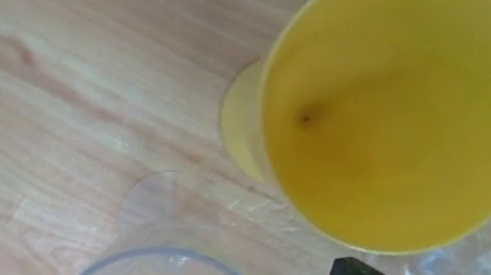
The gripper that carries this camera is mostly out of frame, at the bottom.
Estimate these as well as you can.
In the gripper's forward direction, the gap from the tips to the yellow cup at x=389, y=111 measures 10 cm.
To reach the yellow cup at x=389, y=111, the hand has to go right.
